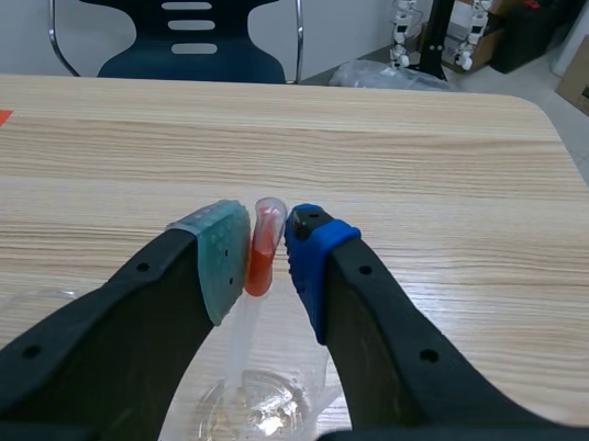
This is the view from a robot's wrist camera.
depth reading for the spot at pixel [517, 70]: 1756 millimetres.
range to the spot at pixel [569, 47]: 1672 millimetres.
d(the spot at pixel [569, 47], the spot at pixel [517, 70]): 209 millimetres.
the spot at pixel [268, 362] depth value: 256 millimetres.
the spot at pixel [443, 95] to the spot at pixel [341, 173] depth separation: 66 millimetres.
